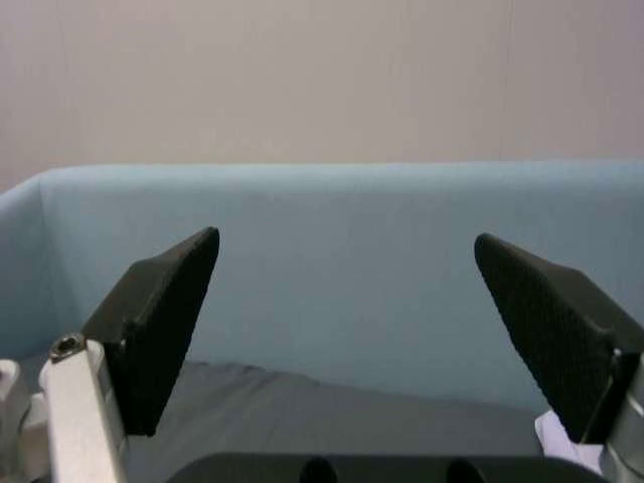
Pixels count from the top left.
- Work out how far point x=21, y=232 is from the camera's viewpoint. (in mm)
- 834 millimeters.
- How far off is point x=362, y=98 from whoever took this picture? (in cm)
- 72.7 centimeters.
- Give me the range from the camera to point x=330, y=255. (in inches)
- 28.6 inches.
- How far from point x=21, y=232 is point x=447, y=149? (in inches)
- 41.5 inches.
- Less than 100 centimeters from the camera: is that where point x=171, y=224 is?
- Yes.
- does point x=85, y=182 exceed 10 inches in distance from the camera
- Yes.
